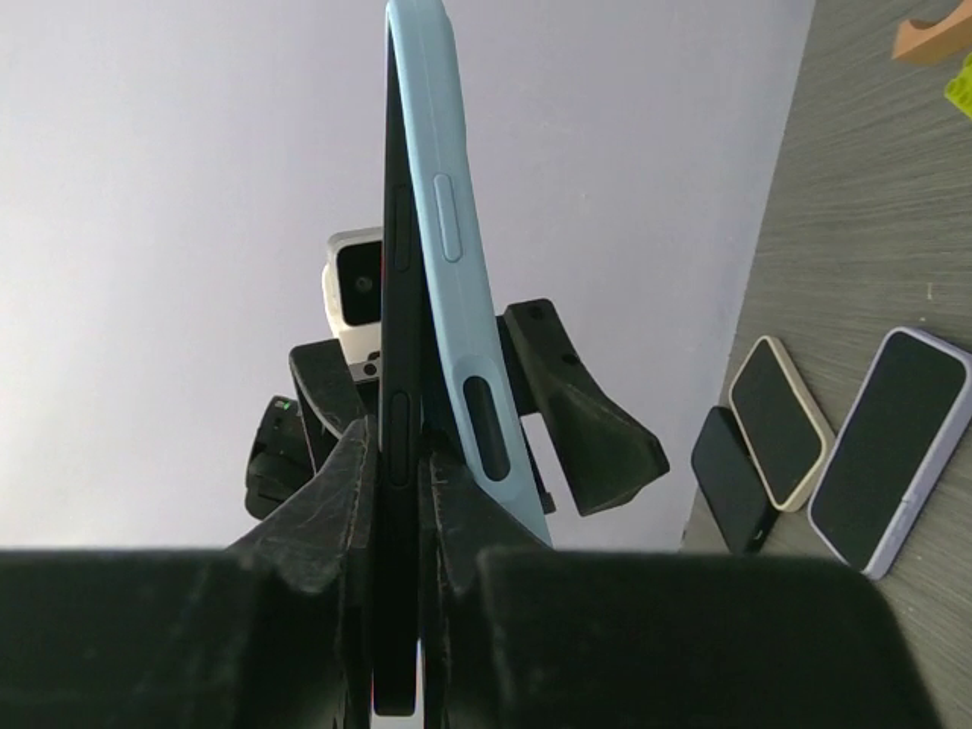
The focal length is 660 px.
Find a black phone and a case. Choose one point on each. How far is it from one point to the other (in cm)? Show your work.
Black phone: pixel (395, 380), depth ~ 12.2 cm
Case: pixel (450, 228), depth ~ 12.4 cm
Offset in the image plane ~ 3.0 cm
Depth offset = 12.4 - 12.2 = 0.2 cm
Straight-line distance = sqrt(offset in the image plane**2 + depth offset**2) = sqrt(3.0**2 + 0.2**2) = 3.0 cm
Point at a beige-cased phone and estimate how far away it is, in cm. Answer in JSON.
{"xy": [781, 418], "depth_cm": 52.2}
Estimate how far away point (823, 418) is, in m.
0.481
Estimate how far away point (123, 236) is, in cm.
73.4
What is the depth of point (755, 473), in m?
0.544
